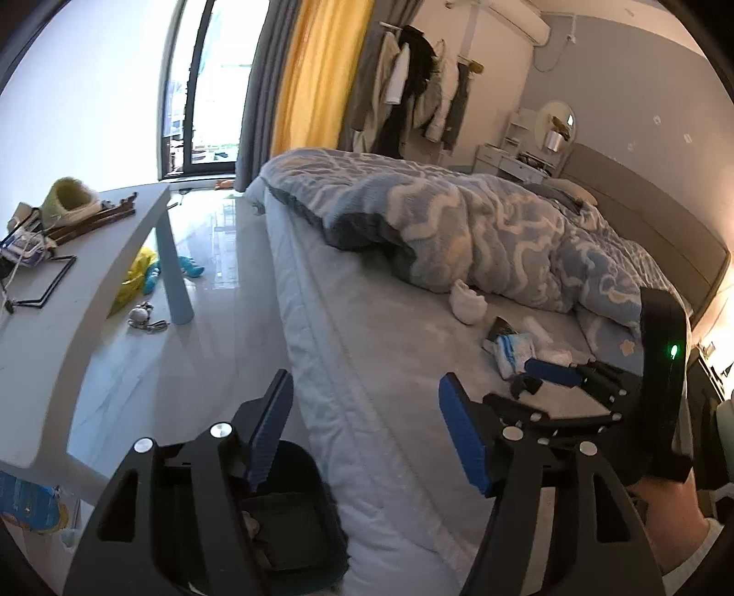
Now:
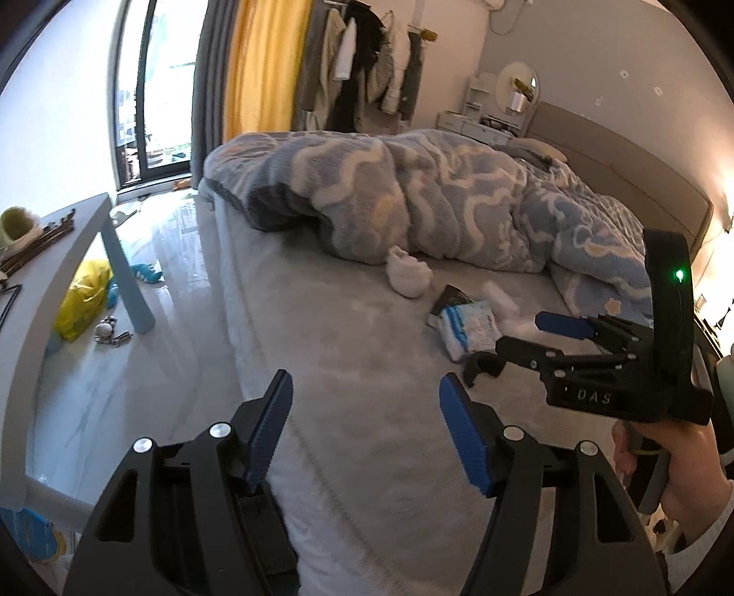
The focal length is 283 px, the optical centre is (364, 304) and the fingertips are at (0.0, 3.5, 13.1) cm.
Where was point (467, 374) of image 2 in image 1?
[514, 389]
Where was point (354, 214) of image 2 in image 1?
[436, 250]
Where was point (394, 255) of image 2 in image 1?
[459, 287]
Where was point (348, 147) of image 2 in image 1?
[433, 190]
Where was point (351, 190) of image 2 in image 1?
[436, 230]
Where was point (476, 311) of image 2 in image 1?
[521, 341]
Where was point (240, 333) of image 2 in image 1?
[316, 338]
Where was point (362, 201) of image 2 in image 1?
[443, 240]
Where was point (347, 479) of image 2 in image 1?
[430, 464]
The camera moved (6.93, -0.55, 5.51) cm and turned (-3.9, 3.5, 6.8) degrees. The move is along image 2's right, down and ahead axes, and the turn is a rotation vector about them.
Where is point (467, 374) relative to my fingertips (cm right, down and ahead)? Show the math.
Match in image 1: (514, 389)
Lens distortion: too large to triangulate
Estimated depth ≈ 23.5 cm
Right of the camera ≈ 9.1 cm
Down from the camera ≈ 6.3 cm
Offset = (right, down, depth) - fingertips = (9.1, 6.3, 23.5) - (0.0, 3.5, 13.1) = (9.1, 2.8, 10.4) cm
If I closed now, would that point be between the fingertips? no
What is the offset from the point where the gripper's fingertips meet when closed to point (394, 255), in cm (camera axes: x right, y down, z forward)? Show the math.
Match in image 1: (459, 287)
Lens distortion: too large to triangulate
Estimated depth ≈ 33.2 cm
Right of the camera = (x - centre x) · depth / focal length = (394 - 364) · 33.2 / 283 = 3.5 cm
Down from the camera = (y - centre y) · depth / focal length = (255 - 304) · 33.2 / 283 = -5.7 cm
Offset = (right, down, depth) - fingertips = (3.5, -5.7, 33.2) - (0.0, 3.5, 13.1) = (3.5, -9.2, 20.1) cm
If I closed now, would that point be between the fingertips? no
